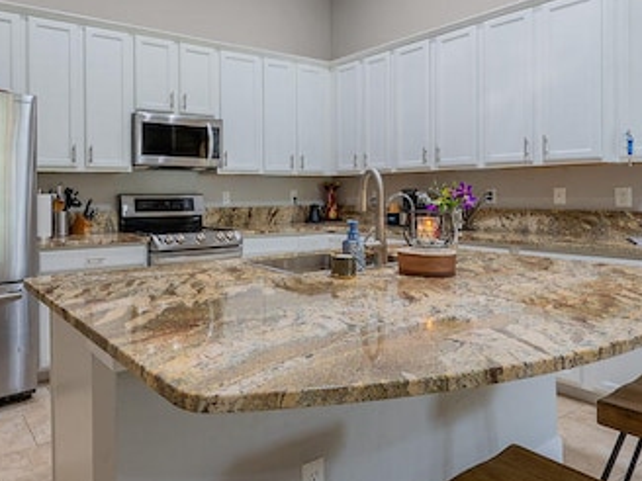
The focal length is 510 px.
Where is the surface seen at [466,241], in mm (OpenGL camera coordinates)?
(909, 18, -3651)

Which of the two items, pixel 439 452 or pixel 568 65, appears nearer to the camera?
pixel 439 452

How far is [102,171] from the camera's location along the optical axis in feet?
11.2

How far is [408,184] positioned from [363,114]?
2.39 feet

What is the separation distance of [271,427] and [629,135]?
9.46 feet

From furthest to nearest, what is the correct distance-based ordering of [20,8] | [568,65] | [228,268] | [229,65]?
[229,65], [568,65], [20,8], [228,268]

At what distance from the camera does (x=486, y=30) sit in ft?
12.4

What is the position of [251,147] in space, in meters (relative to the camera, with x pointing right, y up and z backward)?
(-0.62, 0.80, -4.27)

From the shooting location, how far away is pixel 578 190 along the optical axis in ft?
12.4

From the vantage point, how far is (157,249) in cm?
325

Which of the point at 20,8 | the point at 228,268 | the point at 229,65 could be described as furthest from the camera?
the point at 229,65

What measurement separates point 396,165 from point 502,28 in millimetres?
1240

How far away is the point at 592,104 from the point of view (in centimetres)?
336

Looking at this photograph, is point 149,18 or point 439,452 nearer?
point 439,452

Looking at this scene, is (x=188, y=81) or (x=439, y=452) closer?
(x=439, y=452)

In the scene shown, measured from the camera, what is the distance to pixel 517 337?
1.06 metres

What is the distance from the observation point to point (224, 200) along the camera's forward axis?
14.5 feet

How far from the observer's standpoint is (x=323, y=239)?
424 centimetres

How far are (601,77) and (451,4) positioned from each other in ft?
4.79

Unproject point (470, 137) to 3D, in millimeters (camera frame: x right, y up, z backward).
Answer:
(1032, 768, -3935)

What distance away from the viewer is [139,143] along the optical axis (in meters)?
3.48

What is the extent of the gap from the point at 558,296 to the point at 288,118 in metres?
3.40

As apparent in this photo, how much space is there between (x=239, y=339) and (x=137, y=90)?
10.1 ft
